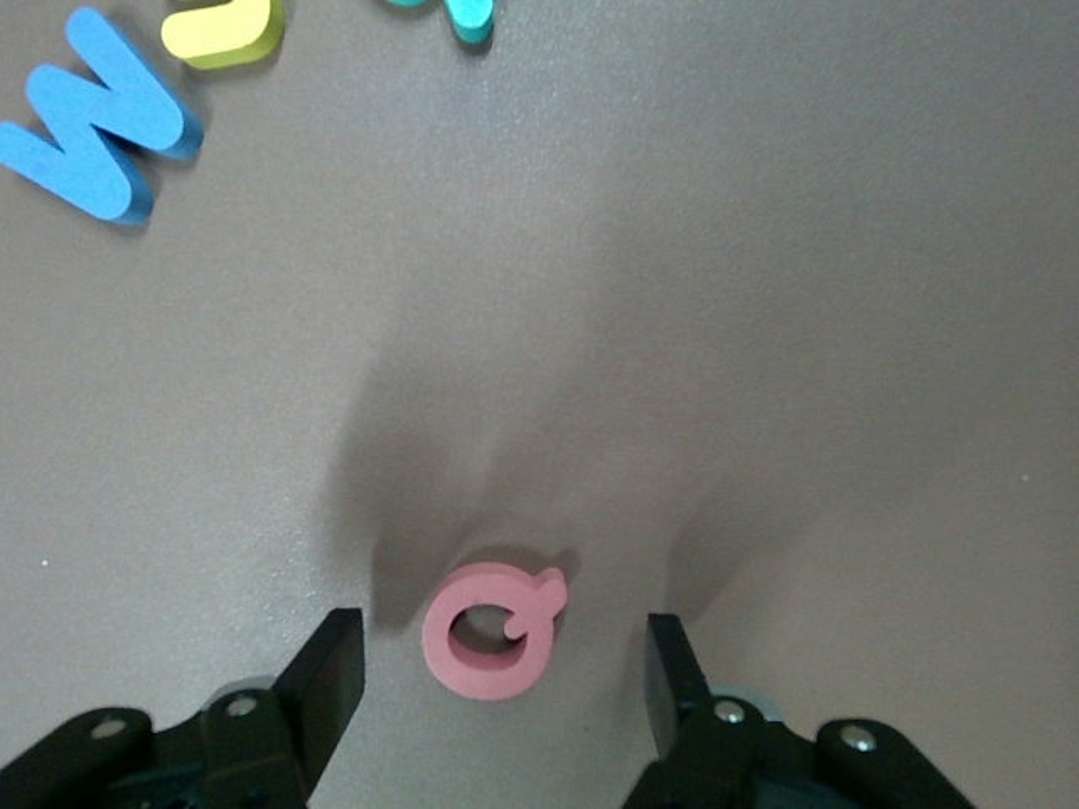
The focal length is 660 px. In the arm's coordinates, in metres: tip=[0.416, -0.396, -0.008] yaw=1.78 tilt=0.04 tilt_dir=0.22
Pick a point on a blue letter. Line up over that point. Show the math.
Blue letter: pixel (85, 169)
Going straight down, the gripper lands at: (503, 658)
Offset right in the image ~ -0.087 m
Offset up in the image ~ 0.119 m
Image right, in the arm's axes = (cos(yaw), sin(yaw)) = (cos(1.78), sin(1.78)) = (-0.208, 0.978)
Image up, in the arm's axes = (-sin(yaw), cos(yaw)) = (-0.978, -0.208)
Move = offset right * image right + offset up * image up = -0.087 * (-0.208, 0.978) + 0.119 * (-0.978, -0.208) = (-0.098, -0.110) m
New position = tip + move = (0.416, -0.396) + (-0.098, -0.110) = (0.318, -0.506) m
Length of the move = sqrt((-0.098)**2 + (-0.110)**2) = 0.147 m
Already lined up (within 0.02 m)? 0.147 >= 0.02, so no
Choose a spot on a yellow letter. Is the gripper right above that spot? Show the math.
Yellow letter: pixel (238, 32)
Going straight down, the gripper lands at: (503, 658)
Offset right in the image ~ -0.052 m
Offset up in the image ~ 0.145 m
Image right, in the arm's axes = (cos(yaw), sin(yaw)) = (cos(1.78), sin(1.78)) = (-0.208, 0.978)
Image up, in the arm's axes = (-sin(yaw), cos(yaw)) = (-0.978, -0.208)
Move = offset right * image right + offset up * image up = -0.052 * (-0.208, 0.978) + 0.145 * (-0.978, -0.208) = (-0.131, -0.081) m
New position = tip + move = (0.416, -0.396) + (-0.131, -0.081) = (0.285, -0.477) m
Length of the move = sqrt((-0.131)**2 + (-0.081)**2) = 0.154 m
Lined up (within 0.02 m)? 0.154 >= 0.02, so no
